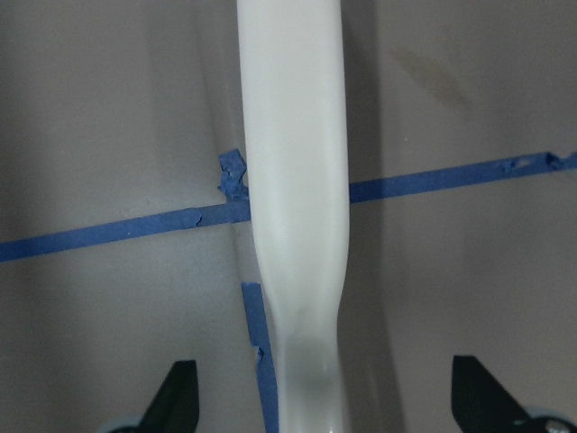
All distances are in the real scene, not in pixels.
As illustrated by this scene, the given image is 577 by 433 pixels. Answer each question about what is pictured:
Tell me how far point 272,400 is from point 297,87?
15.2 cm

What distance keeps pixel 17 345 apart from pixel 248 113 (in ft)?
0.597

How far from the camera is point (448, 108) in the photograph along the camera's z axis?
7.94 inches

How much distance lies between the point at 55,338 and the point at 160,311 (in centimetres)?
6.0

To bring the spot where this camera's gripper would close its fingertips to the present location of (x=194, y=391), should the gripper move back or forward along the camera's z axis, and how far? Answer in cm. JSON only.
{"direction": "back", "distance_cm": 1.9}

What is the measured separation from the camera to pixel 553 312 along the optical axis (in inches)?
7.93

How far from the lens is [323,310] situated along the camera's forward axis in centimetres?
16.1

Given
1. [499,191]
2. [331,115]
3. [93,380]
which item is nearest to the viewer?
[331,115]

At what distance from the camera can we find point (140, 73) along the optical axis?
0.211 metres

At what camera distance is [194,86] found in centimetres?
21.0

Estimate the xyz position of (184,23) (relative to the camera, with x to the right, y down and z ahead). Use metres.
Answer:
(-0.053, -0.096, 0.208)

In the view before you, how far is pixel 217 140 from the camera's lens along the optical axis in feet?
0.688

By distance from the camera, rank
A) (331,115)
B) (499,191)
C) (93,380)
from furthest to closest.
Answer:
1. (93,380)
2. (499,191)
3. (331,115)

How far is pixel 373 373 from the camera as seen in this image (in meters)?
0.209

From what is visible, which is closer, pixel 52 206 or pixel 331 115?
pixel 331 115

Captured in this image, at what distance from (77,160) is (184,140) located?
57 mm

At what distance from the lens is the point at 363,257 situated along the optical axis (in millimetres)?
206

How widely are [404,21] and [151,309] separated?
0.191 meters

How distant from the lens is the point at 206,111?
0.210m

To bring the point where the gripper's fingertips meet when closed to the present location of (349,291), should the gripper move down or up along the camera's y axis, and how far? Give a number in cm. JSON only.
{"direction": "up", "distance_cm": 2.0}

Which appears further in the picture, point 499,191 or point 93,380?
point 93,380

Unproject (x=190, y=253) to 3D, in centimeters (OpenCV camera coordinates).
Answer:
(-5.1, 1.9, 21.4)

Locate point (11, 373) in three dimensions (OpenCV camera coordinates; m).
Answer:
(-0.151, 0.085, 0.226)

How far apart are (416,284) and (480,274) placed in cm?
3.1

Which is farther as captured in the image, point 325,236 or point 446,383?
point 446,383

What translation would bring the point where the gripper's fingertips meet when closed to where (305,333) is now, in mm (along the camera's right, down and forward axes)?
(-6, -13, 1)

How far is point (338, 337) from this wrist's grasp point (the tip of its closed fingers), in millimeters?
51
